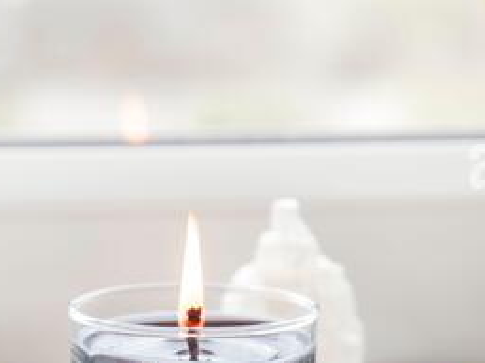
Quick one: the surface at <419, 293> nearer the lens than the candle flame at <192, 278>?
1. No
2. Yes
1
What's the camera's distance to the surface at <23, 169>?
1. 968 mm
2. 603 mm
1
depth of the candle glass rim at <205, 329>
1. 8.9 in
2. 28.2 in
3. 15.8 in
2
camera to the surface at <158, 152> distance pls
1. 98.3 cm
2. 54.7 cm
1
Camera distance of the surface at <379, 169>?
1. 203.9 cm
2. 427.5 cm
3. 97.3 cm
3
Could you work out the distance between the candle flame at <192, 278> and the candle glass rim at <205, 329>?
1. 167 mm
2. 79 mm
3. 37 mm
3
